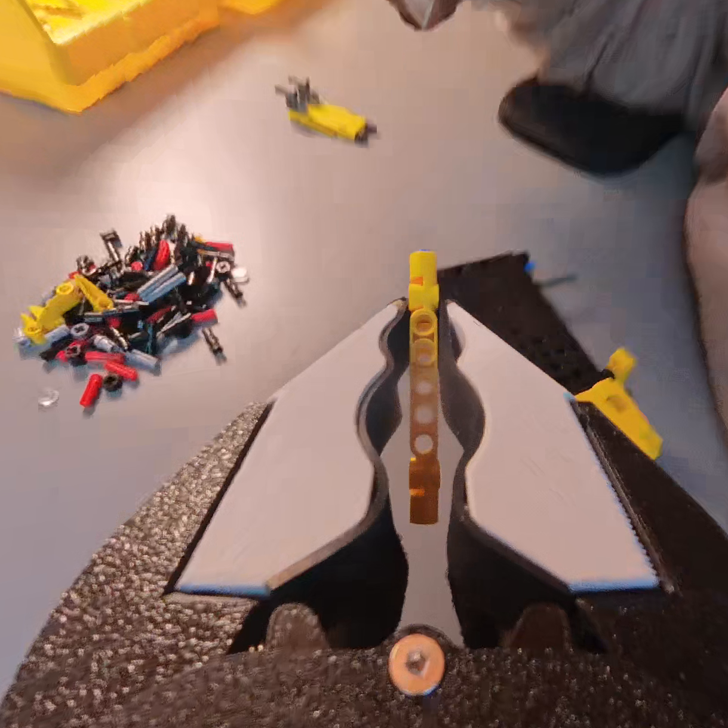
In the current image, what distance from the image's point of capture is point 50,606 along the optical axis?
19.0 centimetres

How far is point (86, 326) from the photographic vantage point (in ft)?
0.833

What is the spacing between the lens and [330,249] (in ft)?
0.984

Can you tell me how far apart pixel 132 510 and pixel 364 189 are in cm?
23.8

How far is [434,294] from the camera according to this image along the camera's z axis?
0.129 metres

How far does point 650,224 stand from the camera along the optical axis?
317 mm

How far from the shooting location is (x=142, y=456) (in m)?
0.223

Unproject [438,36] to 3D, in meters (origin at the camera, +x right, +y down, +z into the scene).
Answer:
(0.080, -0.332, 0.478)

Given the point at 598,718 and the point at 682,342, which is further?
the point at 682,342

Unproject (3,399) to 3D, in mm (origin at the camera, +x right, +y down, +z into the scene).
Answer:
(-156, 15, 240)

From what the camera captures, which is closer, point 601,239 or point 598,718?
point 598,718

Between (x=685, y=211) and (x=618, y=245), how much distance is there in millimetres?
78

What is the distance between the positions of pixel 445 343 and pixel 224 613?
7.9cm

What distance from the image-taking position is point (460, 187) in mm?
337

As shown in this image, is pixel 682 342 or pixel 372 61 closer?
pixel 682 342

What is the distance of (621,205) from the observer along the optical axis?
1.076 feet

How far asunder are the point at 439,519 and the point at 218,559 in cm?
14.9
